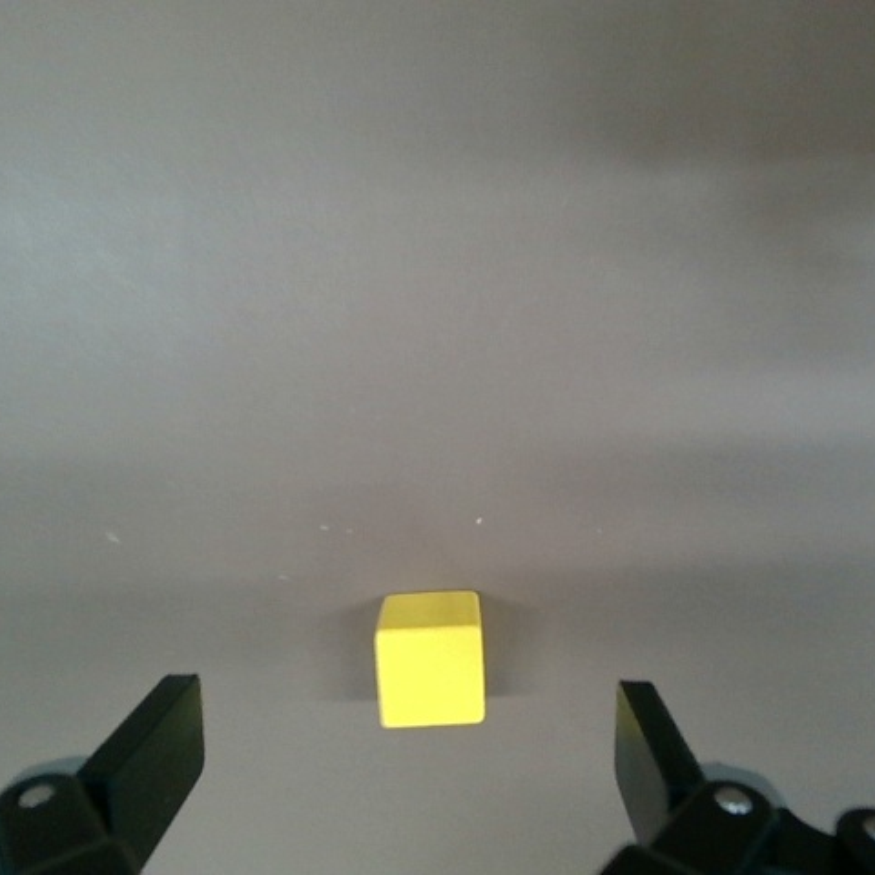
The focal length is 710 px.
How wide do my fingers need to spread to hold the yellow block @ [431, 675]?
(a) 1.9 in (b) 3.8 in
(a) 1.9 in
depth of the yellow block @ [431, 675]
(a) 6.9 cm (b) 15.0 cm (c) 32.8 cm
(c) 32.8 cm
